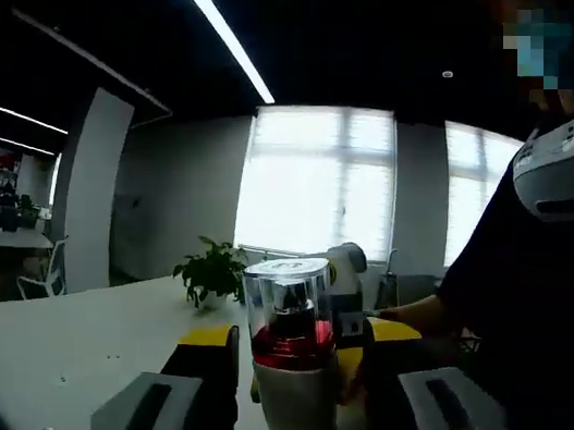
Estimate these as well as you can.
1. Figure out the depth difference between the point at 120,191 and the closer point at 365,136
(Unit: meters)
0.76 m
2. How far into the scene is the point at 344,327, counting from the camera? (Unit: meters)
0.19 m
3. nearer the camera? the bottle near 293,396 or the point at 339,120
The bottle near 293,396
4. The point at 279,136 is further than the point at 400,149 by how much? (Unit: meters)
0.39 m
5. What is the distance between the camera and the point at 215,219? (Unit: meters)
2.75 m
